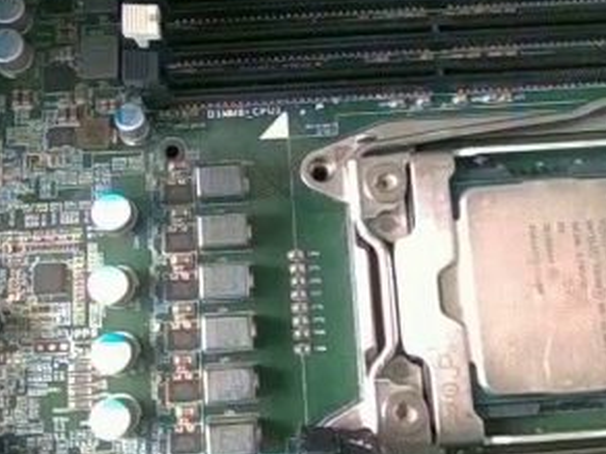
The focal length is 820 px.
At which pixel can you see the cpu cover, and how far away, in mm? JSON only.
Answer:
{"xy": [565, 158], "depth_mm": 178}

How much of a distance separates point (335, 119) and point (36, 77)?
2.66 inches

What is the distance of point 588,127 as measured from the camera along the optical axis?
17.9 centimetres

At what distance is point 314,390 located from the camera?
17.2 centimetres

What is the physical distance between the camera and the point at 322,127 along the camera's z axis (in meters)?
0.180

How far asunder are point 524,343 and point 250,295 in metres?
0.055

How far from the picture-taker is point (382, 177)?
0.173 metres

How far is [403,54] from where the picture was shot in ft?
0.596

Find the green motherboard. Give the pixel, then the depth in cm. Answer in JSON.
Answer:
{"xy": [252, 324], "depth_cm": 16.7}

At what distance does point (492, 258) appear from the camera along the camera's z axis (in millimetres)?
169

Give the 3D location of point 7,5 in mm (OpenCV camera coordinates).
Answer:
(-65, -49, 175)

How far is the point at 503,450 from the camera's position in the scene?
0.552 feet

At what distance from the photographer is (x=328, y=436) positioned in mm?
156

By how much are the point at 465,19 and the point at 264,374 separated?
0.291 feet

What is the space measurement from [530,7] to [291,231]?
74 millimetres

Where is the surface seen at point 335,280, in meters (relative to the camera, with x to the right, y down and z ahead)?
(0.007, 0.011, 0.175)
